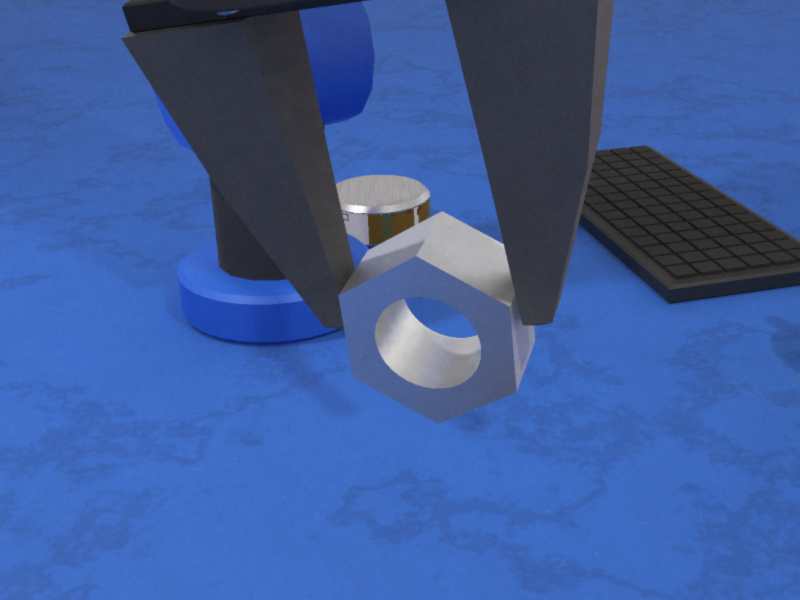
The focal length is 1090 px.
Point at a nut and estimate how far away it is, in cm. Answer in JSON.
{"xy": [424, 354], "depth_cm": 25.4}
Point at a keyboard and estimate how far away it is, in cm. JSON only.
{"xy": [683, 229], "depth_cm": 82.6}
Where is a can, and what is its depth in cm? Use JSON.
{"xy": [382, 206], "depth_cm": 84.1}
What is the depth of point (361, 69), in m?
0.682
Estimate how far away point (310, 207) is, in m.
0.232
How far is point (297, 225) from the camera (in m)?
0.236
